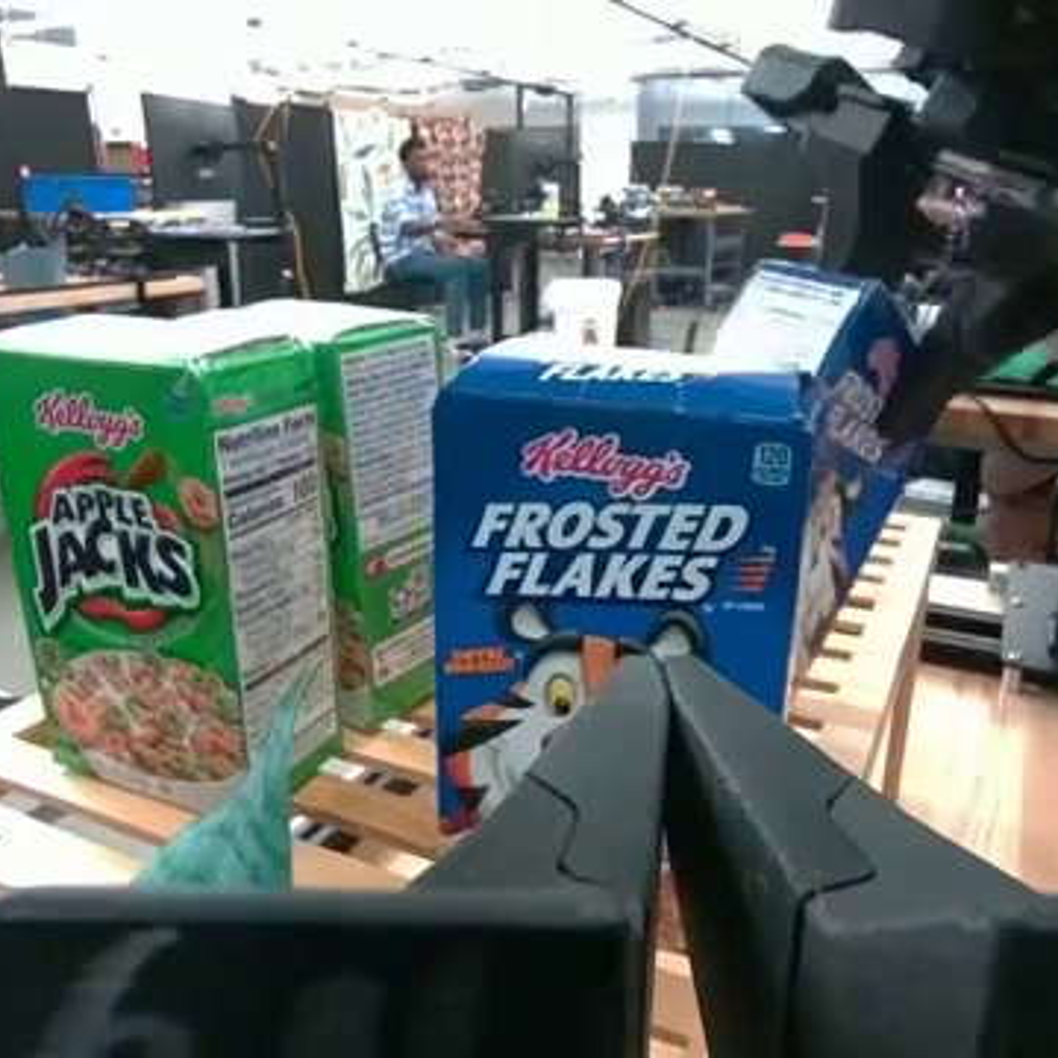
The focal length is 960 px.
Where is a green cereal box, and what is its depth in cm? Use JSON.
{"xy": [154, 424], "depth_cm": 22.0}
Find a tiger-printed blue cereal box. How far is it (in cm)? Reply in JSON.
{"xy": [650, 483], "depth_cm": 18.2}
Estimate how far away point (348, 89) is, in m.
4.938
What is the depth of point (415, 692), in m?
0.307
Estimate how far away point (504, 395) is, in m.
0.187
